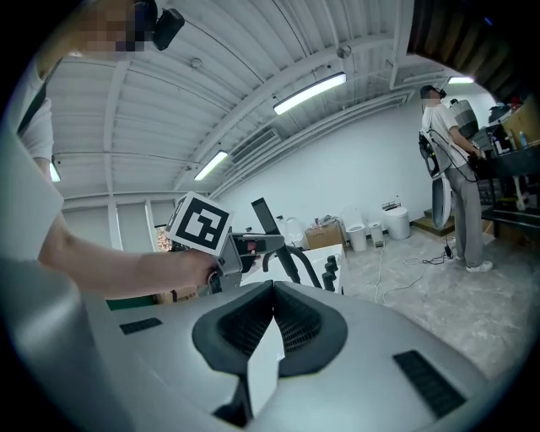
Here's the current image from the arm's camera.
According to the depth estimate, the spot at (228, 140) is 3.28 meters from the camera.
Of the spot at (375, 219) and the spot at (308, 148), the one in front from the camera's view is the spot at (375, 219).
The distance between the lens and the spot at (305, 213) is 3.96 meters.
